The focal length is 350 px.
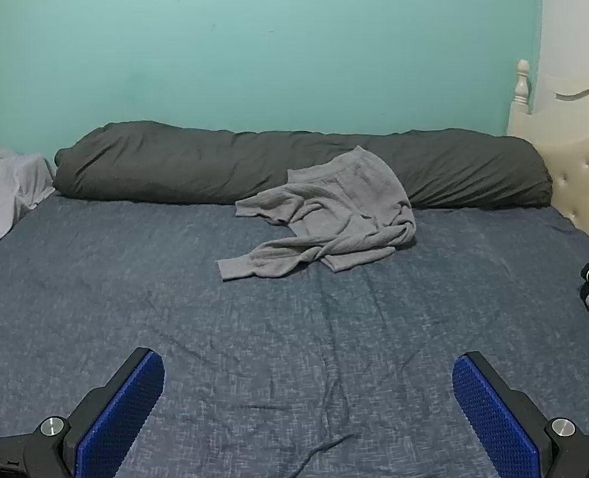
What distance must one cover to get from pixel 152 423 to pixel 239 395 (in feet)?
0.46

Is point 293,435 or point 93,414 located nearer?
point 93,414

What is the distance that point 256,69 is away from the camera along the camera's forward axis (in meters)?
1.16

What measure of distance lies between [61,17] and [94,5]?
0.517 feet

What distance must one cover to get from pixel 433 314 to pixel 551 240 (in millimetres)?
630

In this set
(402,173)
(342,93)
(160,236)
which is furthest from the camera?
(342,93)

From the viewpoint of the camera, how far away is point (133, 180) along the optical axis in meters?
1.00

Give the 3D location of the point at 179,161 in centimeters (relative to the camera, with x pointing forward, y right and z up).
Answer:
(102.1, -34.9, 23.4)

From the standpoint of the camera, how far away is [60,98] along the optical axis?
3.701 ft

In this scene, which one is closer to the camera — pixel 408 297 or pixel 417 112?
pixel 408 297

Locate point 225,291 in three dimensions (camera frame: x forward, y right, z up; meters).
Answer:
(0.709, -0.141, -0.105)

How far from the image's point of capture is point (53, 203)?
101.7cm

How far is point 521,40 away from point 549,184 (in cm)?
62.8

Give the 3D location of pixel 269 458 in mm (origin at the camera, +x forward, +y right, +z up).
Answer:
(405, -35, -289)

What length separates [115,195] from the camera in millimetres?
1021

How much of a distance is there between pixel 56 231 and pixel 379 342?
0.92m

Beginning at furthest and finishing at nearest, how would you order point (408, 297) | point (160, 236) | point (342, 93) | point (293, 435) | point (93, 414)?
point (342, 93) → point (160, 236) → point (408, 297) → point (293, 435) → point (93, 414)

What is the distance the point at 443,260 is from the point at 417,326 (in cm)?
27.0

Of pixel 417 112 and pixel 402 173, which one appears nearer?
pixel 402 173

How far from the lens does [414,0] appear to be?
1.04 meters

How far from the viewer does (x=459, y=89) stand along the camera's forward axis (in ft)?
3.96

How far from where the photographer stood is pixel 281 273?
2.470 feet

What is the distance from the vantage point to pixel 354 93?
3.996 feet
